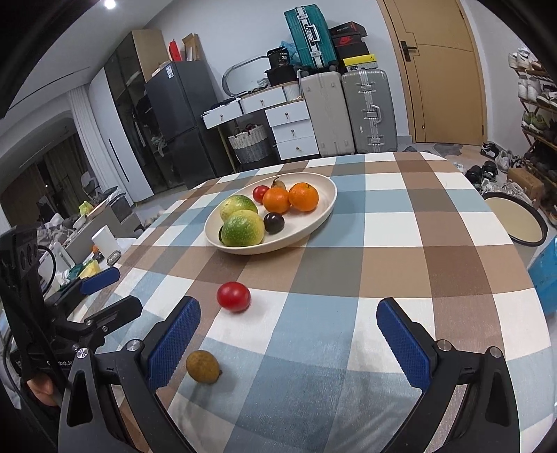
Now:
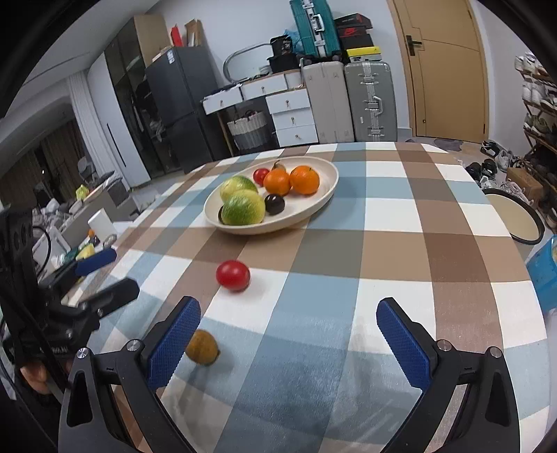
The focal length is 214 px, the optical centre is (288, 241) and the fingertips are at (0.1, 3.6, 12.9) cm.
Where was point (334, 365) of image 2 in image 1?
[333, 384]
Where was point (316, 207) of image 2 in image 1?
[316, 225]
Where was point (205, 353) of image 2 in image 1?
[207, 373]
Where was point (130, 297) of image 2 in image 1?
[133, 314]
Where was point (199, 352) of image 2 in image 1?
[200, 372]
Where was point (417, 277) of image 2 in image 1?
[417, 293]
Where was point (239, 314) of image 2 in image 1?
[240, 335]
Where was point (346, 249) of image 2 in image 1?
[345, 267]
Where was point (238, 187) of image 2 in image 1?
[237, 207]
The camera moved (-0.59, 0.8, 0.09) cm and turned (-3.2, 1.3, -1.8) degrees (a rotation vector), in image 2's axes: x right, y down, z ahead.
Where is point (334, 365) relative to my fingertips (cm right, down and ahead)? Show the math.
Match in image 1: (333, 384)
Lens distortion: too large to triangulate
Estimated depth ≈ 12.6 cm
Right of the camera ≈ 3.1 cm
Down from the camera ≈ 8.4 cm
From the fingertips = (right, down, depth) - fingertips = (3.1, 8.4, 12.6) - (0.1, 3.6, 12.9) = (3.0, 4.8, -0.3) cm
Between the fingers? no
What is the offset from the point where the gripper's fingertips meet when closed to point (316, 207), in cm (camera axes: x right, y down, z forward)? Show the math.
Match in image 1: (316, 225)
Lens distortion: small
With the camera's turn undone = (316, 225) rotated by (3.2, -1.3, 1.8) degrees = (312, 214)
Parallax in y = 214 - 207 = 7 px, too small to triangulate
Estimated depth ≈ 23.4 cm
Right of the camera = (x - centre x) × depth / focal length = (316 - 288) × 23.4 / 214 = 3.1 cm
Down from the camera = (y - centre y) × depth / focal length = (207 - 241) × 23.4 / 214 = -3.7 cm
From the fingertips = (right, down, depth) - fingertips = (3.1, -3.7, 23.4) - (0.1, 3.6, 12.9) = (3.0, -7.3, 10.5) cm
Between the fingers? no
